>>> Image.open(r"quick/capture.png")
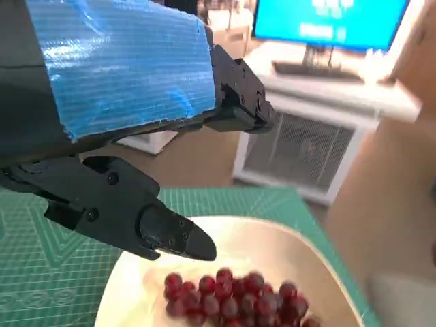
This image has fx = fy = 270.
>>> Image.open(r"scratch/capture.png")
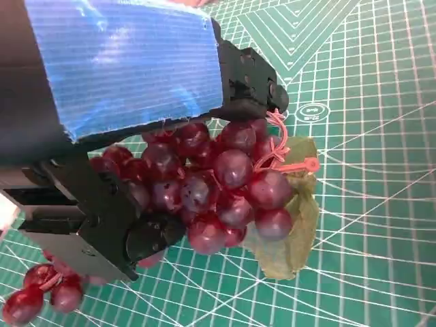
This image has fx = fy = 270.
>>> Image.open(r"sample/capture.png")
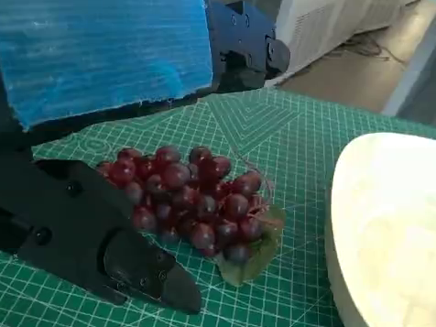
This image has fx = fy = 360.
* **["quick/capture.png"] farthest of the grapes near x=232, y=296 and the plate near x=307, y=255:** the plate
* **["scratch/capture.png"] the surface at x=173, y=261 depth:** 15.5 cm
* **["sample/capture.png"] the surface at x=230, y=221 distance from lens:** 25.2 cm
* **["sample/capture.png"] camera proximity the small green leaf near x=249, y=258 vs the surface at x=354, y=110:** the small green leaf near x=249, y=258
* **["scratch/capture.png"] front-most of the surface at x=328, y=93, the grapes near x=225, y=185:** the grapes near x=225, y=185
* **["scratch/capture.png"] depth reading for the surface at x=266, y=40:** 24.2 cm
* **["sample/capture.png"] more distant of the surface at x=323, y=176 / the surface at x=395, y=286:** the surface at x=323, y=176
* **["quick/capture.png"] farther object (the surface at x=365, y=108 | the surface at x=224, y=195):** the surface at x=365, y=108
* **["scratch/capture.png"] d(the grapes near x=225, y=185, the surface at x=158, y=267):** 7.8 cm
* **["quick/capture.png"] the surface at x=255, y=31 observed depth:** 109.1 cm
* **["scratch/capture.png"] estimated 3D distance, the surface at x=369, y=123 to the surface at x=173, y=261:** 14.1 cm
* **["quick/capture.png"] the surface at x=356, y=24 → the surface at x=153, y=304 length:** 115.2 cm
